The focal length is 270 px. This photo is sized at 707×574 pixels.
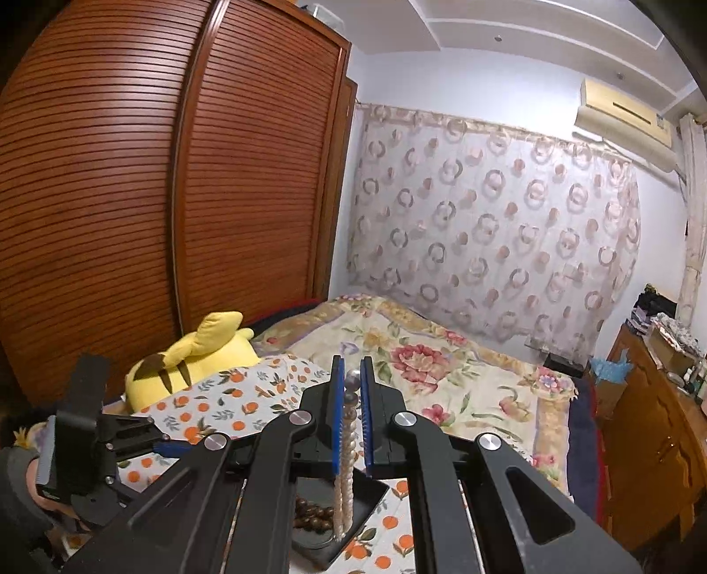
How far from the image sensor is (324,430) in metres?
0.08

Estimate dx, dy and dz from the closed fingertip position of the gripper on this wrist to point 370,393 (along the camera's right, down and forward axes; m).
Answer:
(0.006, -0.001, -0.033)

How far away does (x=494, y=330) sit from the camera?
1859 millimetres

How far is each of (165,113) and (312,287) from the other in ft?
3.59

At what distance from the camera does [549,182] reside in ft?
4.48

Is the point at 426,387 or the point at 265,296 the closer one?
the point at 426,387

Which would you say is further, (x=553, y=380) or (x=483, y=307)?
(x=483, y=307)

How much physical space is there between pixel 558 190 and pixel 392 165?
1277mm

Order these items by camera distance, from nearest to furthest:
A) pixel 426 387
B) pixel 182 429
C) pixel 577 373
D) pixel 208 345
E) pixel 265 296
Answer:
pixel 182 429
pixel 208 345
pixel 426 387
pixel 265 296
pixel 577 373

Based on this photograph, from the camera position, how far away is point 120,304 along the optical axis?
0.62m

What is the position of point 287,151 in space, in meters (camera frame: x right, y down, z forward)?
(-0.261, -0.594, 0.969)

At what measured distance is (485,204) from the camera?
1671 mm

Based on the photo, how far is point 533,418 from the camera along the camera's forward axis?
79.3 centimetres

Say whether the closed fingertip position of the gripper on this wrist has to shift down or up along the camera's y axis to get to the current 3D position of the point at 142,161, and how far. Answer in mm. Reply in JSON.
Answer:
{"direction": "up", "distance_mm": 435}

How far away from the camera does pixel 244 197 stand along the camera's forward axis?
884mm

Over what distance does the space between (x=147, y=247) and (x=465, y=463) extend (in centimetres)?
92.0

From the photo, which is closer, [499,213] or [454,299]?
[499,213]

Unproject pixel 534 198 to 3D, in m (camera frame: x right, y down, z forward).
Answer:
(1.248, -0.682, 1.466)

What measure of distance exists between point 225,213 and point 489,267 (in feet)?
5.60

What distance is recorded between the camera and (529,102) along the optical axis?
1252 millimetres

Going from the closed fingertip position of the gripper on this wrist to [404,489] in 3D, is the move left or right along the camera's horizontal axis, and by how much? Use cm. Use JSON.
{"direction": "right", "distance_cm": 7.4}

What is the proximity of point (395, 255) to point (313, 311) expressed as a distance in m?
1.10

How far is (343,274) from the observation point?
8.069 feet

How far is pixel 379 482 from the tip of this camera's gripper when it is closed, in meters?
0.24

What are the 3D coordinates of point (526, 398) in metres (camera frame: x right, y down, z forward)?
(0.722, 0.418, 0.905)

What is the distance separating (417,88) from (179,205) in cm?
199.2

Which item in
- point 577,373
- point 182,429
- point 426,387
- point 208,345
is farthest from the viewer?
point 577,373
